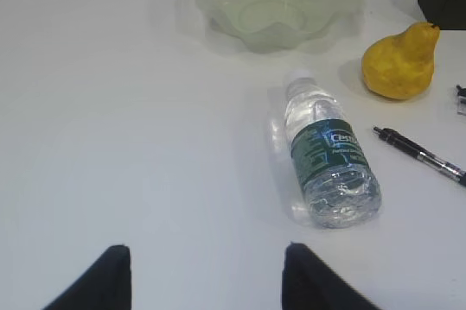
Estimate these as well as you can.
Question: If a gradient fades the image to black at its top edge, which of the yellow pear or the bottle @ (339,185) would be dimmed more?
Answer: the yellow pear

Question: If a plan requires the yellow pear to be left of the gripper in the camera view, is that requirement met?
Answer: no

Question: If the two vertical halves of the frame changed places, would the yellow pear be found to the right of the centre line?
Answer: no

